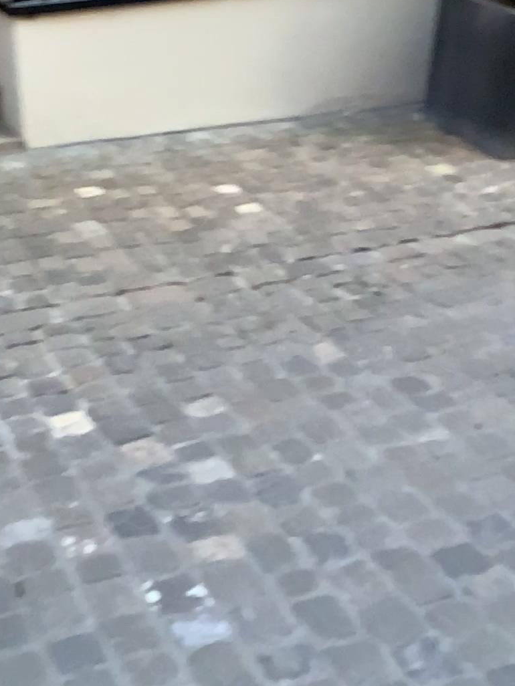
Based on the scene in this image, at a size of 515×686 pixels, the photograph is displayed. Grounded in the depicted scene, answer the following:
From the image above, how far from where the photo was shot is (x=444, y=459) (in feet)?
7.75

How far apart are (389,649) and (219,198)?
7.94 feet

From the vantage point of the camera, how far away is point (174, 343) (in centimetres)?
290

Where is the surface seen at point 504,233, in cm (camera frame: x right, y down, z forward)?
(86, -38, 372)

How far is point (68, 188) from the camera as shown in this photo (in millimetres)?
3957

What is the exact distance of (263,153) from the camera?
175 inches

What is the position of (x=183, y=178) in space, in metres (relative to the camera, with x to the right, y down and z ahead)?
(-0.29, -0.65, 4.13)

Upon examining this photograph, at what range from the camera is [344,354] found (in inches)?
112

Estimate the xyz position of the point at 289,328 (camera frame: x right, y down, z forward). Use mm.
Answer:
(88, -42, 2997)

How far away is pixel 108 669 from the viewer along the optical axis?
1733mm

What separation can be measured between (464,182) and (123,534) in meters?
2.61

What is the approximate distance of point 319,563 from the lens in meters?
2.02

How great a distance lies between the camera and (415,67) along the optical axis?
494 centimetres

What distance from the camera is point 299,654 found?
5.87 ft
